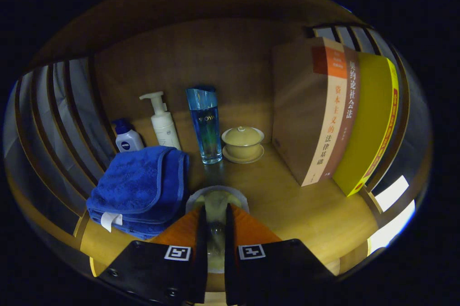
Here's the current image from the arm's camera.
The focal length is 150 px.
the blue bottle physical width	4.8 centimetres
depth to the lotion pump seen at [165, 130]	30.8 centimetres
